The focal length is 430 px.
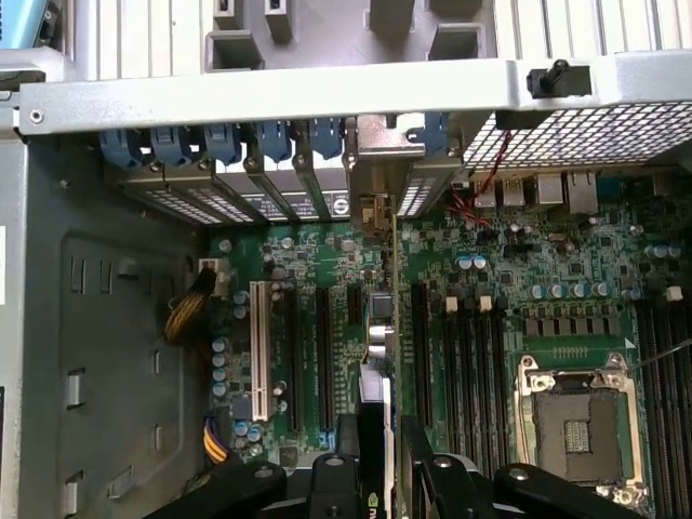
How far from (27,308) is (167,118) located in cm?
7.7

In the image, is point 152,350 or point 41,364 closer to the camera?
point 41,364

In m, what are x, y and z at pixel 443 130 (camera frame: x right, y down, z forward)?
(0.037, -0.051, 0.161)

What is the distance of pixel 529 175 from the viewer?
0.842 ft

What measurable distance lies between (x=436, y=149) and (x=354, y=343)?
0.15 meters

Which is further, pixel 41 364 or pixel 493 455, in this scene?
pixel 493 455

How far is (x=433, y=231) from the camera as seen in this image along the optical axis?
281 millimetres

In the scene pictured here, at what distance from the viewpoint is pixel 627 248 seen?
0.902 ft

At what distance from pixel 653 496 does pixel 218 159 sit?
31.6cm

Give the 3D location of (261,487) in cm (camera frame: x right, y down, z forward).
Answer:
(-1.7, 4.5, 8.6)

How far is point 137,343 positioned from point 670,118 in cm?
26.2

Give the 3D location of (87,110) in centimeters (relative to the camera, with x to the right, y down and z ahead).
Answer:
(-8.2, -4.9, 13.4)

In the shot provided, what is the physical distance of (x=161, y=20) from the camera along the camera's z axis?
32.4 centimetres

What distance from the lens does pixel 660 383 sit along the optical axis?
0.873 feet

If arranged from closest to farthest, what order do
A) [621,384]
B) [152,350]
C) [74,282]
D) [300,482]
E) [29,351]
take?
[300,482] → [29,351] → [74,282] → [152,350] → [621,384]

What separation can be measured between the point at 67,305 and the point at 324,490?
0.410 ft

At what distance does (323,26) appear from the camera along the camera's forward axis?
31.3cm

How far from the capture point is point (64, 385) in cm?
15.2

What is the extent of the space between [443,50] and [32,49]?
0.769 feet

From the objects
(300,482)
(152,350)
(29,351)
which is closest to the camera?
(300,482)

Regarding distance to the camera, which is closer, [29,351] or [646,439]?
[29,351]

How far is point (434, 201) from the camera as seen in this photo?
235 mm

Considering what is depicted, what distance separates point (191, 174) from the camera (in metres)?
0.17
